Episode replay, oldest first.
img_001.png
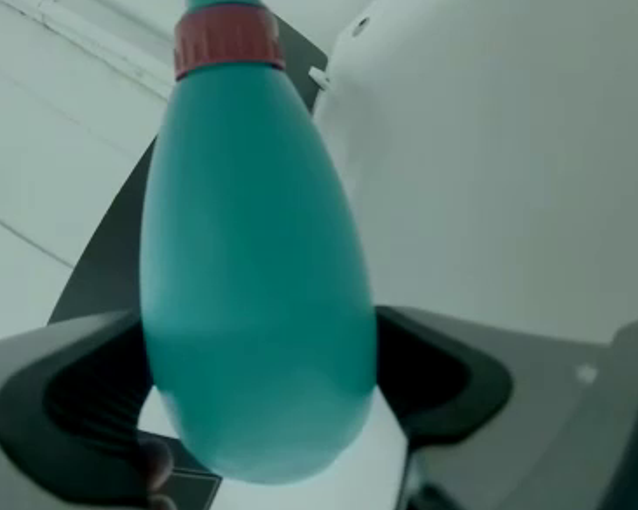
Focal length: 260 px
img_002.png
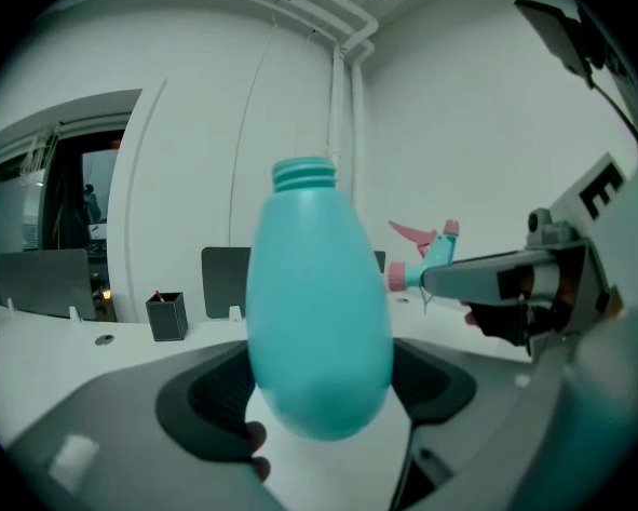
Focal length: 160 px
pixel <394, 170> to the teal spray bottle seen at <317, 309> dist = 1066 millimetres
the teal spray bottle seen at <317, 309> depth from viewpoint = 51 millimetres
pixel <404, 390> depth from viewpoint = 60 millimetres
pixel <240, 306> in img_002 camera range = 493 millimetres
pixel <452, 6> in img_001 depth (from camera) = 283 millimetres
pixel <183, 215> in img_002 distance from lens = 548 millimetres
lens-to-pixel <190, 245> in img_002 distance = 577 millimetres
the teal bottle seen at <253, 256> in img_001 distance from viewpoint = 66 millimetres
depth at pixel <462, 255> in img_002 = 606 millimetres
